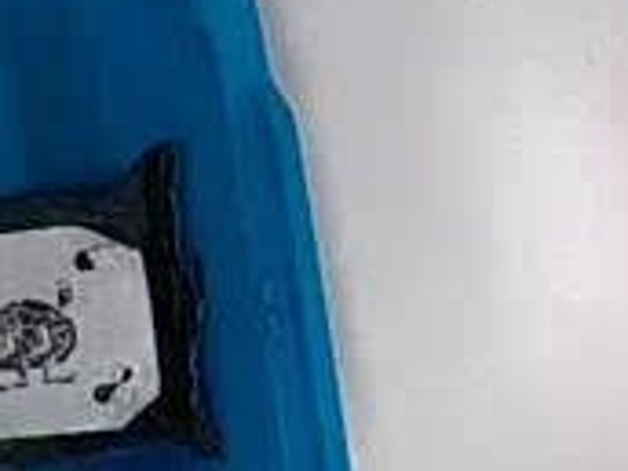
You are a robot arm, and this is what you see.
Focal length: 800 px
Give me the direct distance from the surface at [147, 304] to the surface at [166, 224]. I need it in inches. Just the number. 0.9
Which is farther out, the surface at [20, 425] or the surface at [337, 147]? surface at [337, 147]
What's the camera's distance to the surface at [147, 304]? I need it in inches. Just the number. 8.2
Is the surface at [5, 377] more remote from the camera than the surface at [104, 93]? no
What's the straight distance from the surface at [5, 377] over to the surface at [20, 425]? I need it in inches. Just the number. 0.6
Straight-line distance, the surface at [337, 147] to the surface at [104, 93]? I need it in inches. Just the number. 3.2
